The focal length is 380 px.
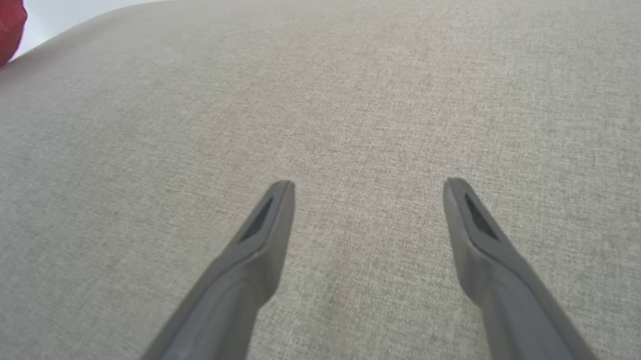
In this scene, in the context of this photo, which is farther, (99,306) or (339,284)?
(99,306)

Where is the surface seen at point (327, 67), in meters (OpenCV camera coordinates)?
(0.005, -0.073, 0.242)

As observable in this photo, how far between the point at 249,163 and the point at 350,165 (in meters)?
0.054

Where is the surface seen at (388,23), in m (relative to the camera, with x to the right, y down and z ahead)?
(0.052, -0.119, 0.276)

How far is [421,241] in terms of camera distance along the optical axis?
13.6 cm

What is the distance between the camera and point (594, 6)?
229mm

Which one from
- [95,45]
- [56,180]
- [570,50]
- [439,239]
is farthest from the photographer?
[95,45]

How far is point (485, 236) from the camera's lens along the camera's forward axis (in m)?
0.083

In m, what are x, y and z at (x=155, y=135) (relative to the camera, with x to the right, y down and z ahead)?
(-0.097, -0.027, 0.238)

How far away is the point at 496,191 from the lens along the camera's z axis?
140mm

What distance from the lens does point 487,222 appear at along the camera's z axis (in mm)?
88

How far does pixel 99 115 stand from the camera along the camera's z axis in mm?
277

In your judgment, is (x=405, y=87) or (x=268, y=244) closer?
(x=268, y=244)

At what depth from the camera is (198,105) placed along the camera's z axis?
0.815ft

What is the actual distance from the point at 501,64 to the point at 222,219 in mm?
170

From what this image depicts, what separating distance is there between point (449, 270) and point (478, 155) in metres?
0.058

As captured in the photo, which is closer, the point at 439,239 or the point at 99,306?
the point at 439,239

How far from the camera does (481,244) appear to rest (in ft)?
0.264

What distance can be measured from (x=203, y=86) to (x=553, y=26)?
0.236 meters

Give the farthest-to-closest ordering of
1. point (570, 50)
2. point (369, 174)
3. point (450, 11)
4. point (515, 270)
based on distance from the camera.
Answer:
point (450, 11) > point (570, 50) > point (369, 174) > point (515, 270)

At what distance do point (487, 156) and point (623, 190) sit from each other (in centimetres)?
5.4

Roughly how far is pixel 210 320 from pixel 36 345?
0.477 feet

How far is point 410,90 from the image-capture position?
0.657 feet
